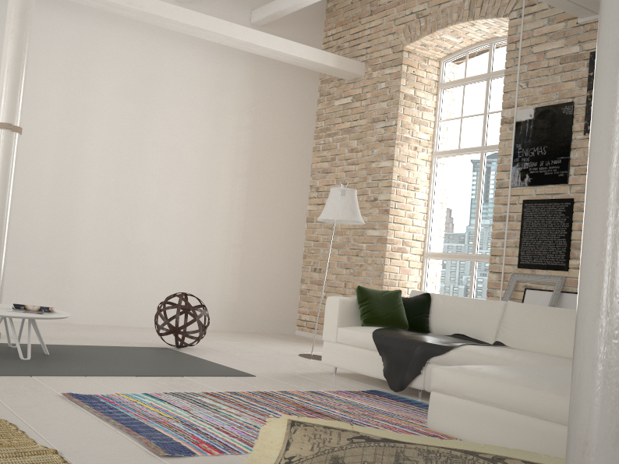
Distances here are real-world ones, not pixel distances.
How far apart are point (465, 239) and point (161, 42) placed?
4376mm

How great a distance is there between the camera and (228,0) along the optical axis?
9.06 metres

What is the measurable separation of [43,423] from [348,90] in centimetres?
720

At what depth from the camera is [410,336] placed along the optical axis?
18.2ft

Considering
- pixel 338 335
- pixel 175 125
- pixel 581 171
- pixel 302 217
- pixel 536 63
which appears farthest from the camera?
pixel 302 217

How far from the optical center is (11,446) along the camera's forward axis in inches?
107

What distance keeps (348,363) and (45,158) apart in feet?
13.5

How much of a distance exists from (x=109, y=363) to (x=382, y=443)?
9.34 feet

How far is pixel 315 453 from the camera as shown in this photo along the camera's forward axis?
3.00 m

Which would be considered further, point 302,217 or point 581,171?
point 302,217

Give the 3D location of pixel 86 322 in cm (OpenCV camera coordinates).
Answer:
(-259, 106, 785)

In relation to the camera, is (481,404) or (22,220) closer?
(481,404)

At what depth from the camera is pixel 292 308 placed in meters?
9.79

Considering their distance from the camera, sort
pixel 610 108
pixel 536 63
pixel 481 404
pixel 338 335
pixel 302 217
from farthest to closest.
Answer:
1. pixel 302 217
2. pixel 536 63
3. pixel 338 335
4. pixel 481 404
5. pixel 610 108

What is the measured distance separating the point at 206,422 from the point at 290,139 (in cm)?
650

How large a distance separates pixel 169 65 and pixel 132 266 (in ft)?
8.34

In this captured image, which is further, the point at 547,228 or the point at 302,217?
the point at 302,217

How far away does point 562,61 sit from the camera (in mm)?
7246

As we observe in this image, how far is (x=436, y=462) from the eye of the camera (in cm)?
292

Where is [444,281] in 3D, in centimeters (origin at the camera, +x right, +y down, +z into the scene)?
(161, 60, 888)

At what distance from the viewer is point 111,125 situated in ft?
26.3

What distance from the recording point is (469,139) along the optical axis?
8.84 meters

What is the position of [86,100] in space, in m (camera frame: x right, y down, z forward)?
(-2.59, -1.54, 7.82)
